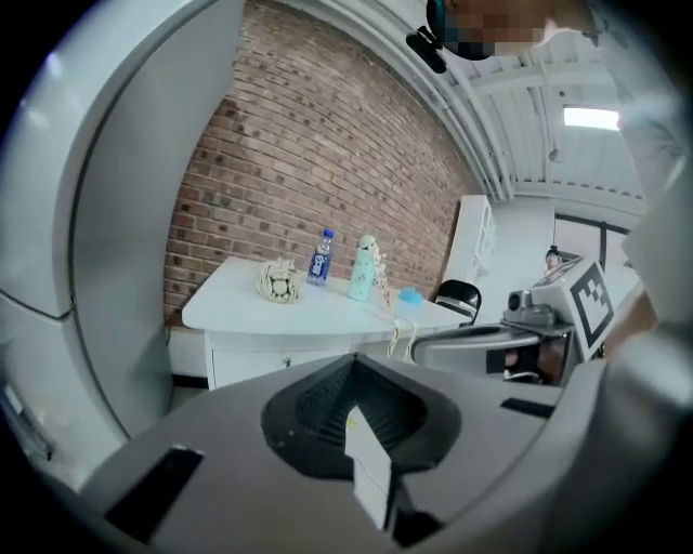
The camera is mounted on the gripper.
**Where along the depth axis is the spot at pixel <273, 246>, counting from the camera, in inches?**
28.9

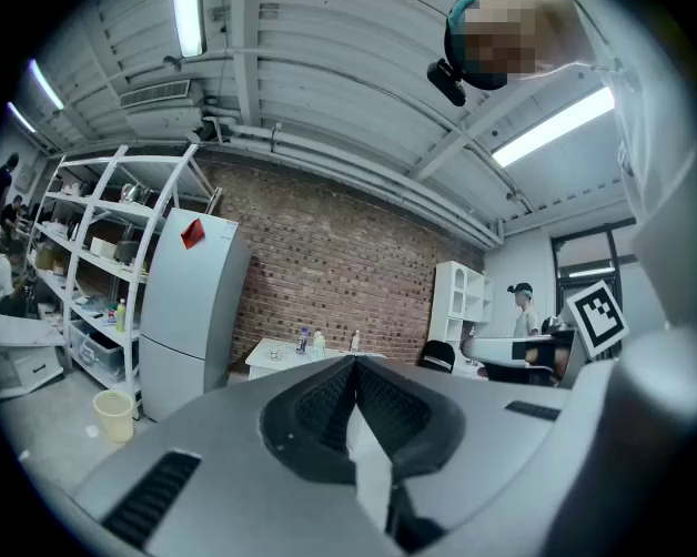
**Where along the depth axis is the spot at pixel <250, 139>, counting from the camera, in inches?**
48.7

